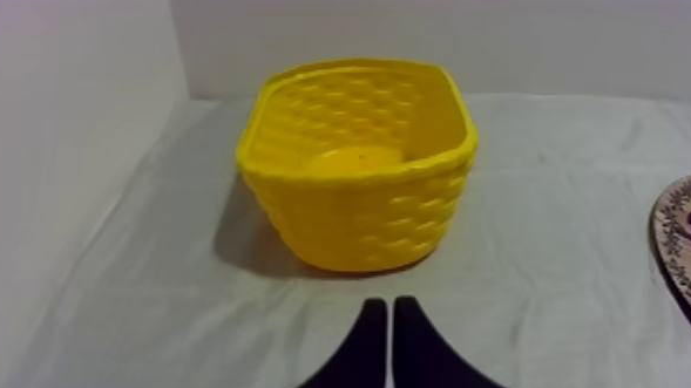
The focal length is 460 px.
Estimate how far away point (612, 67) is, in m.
0.628
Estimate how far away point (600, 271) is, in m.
0.377
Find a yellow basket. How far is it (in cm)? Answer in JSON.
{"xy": [357, 147], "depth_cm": 54.0}
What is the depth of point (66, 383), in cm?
29.8
